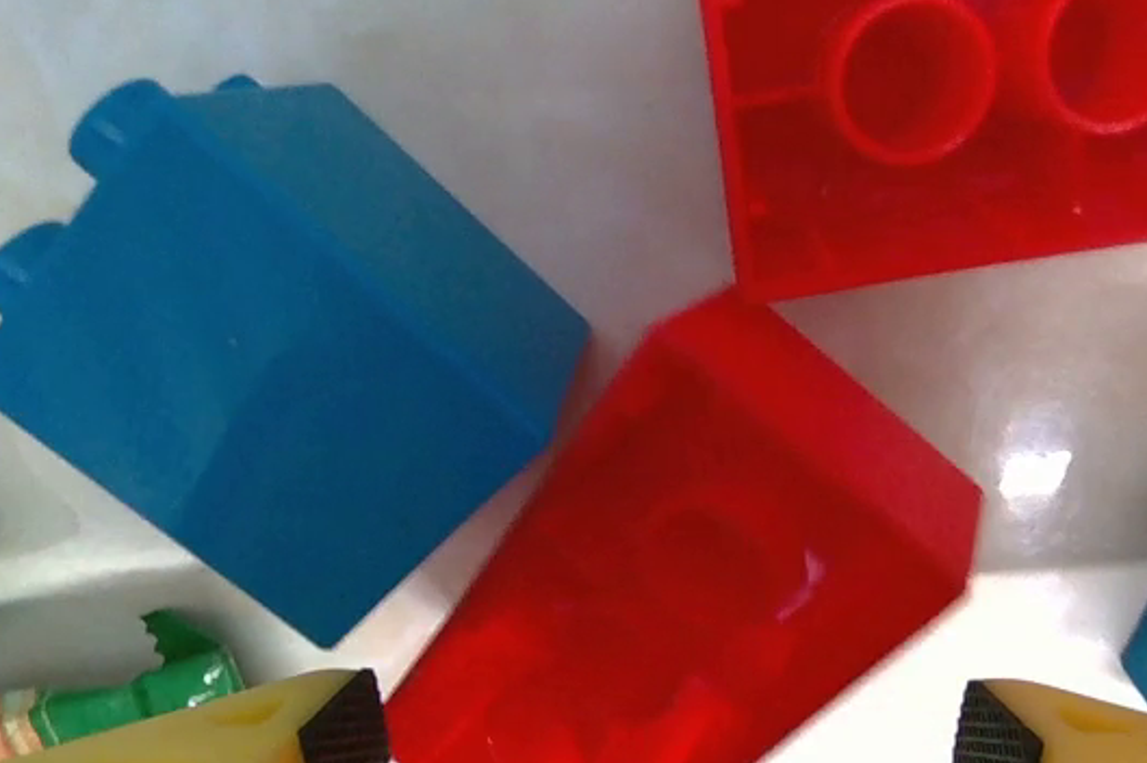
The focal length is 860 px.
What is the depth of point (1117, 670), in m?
0.115
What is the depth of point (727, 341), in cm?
7.4
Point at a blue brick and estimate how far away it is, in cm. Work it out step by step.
Pixel: (267, 399)
Opposite edges: (89, 192), (494, 491)
Apparent span = √((494 − 89)² + (491 − 192)²) = 503 px
True span ≈ 3.8 cm
Depth = focal length × true span ÷ apparent span = 860 × 3.8 ÷ 503 = 6.5 cm
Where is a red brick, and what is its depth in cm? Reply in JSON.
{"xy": [679, 616], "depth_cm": 7.6}
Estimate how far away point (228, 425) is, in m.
0.070
